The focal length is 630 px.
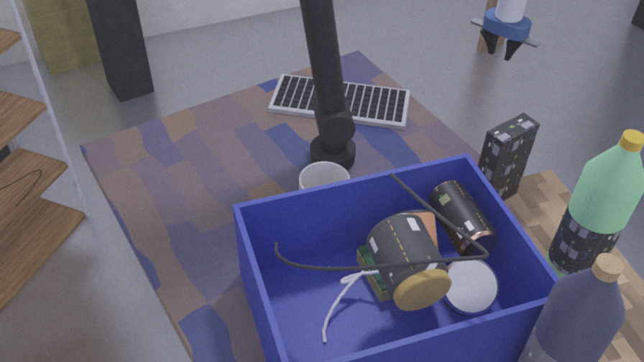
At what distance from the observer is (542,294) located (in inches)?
35.86

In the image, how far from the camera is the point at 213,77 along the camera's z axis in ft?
9.317

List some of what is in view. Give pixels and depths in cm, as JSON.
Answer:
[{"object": "jar", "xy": [405, 247], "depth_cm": 86.5}, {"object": "bottle", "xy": [599, 206], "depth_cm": 92.6}, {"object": "can", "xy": [463, 217], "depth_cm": 96.7}, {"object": "box", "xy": [507, 154], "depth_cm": 110.2}]

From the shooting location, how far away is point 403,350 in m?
0.807

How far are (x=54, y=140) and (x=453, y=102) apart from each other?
5.430 ft

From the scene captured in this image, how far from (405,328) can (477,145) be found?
5.455ft

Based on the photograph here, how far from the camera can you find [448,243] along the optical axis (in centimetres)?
113.4

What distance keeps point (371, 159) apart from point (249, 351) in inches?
19.19

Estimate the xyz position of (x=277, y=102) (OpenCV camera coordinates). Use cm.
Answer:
(-9.7, -17.3, 139.1)

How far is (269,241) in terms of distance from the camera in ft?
3.401

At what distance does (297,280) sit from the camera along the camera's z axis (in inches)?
42.10

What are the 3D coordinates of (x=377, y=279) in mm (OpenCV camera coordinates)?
(90, 160, 1028)

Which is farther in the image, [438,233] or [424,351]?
[438,233]

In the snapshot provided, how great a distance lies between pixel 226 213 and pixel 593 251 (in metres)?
0.631

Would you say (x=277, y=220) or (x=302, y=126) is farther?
(x=302, y=126)

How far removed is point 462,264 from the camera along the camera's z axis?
94.2cm

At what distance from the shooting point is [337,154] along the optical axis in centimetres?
124.7
